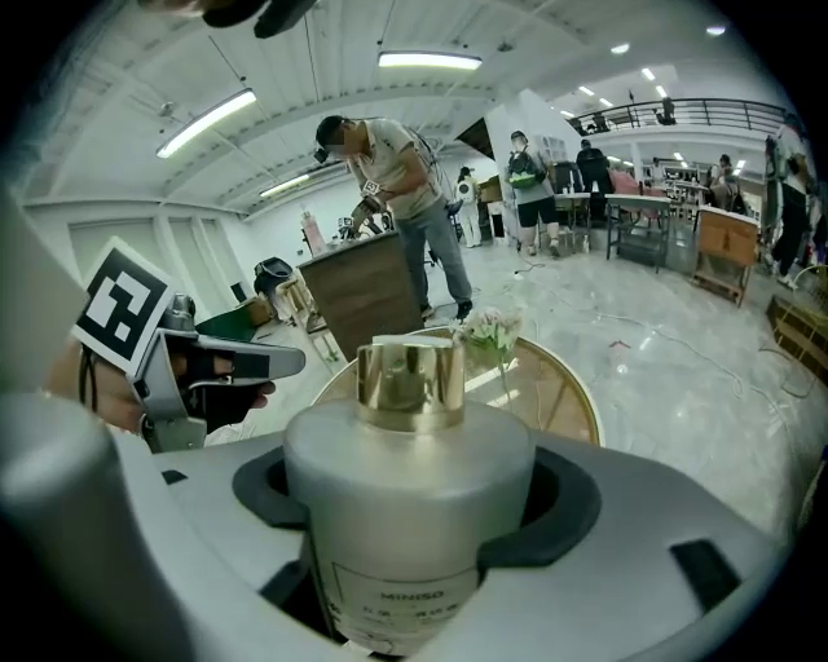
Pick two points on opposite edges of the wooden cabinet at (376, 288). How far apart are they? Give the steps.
Actual span ~ 45.1 cm
Edges: (322, 314), (407, 274)
Apparent span = sqrt((407 - 322)**2 + (314 - 274)**2) = 94 px
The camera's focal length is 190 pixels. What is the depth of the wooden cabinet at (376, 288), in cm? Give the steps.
Depth = focal length * actual span / apparent span = 190 * 45.1 / 94 = 91.2 cm
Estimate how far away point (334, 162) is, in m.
3.633
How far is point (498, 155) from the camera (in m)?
2.820
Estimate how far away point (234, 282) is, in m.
3.412
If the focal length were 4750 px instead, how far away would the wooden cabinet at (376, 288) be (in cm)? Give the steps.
Depth = focal length * actual span / apparent span = 4750 * 45.1 / 94 = 2279.0 cm
